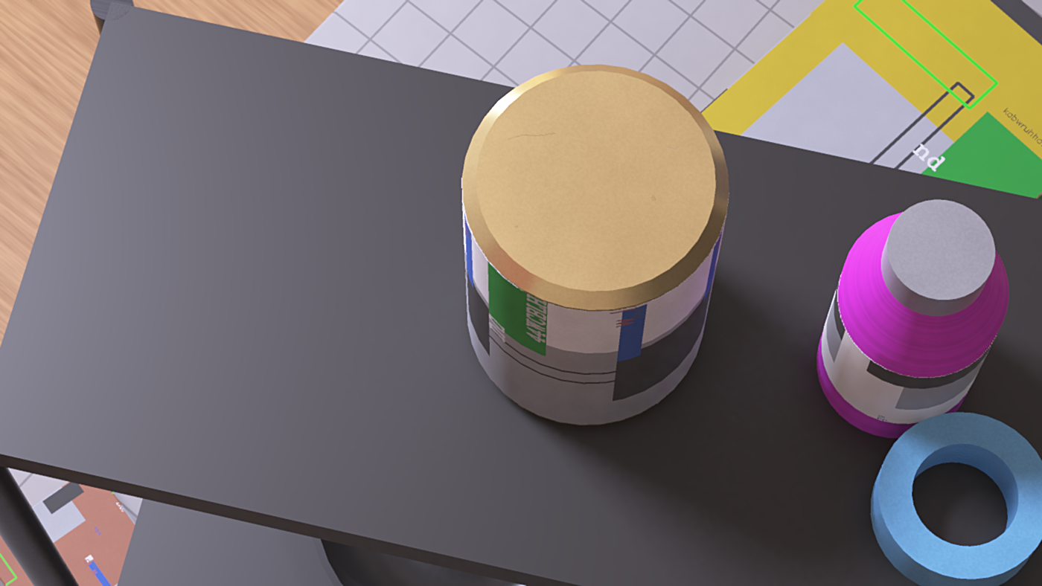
Q: Can you tell me which is farther away, the point at (6, 456) or the point at (18, 263)? Tell me briefly.
A: The point at (18, 263), by depth.
Q: Can you tell me which is farther away, the bottle @ (912, 317) or the point at (451, 574)? Tell me briefly.
A: The point at (451, 574), by depth.
Q: Can you tell me which is farther away, the point at (540, 488) or the point at (6, 304)? Tell me briefly.
A: The point at (6, 304), by depth.
Q: Can you tell me which is farther away, the point at (730, 109) or the can @ (591, 241)? Tell me briefly.
A: The point at (730, 109), by depth.
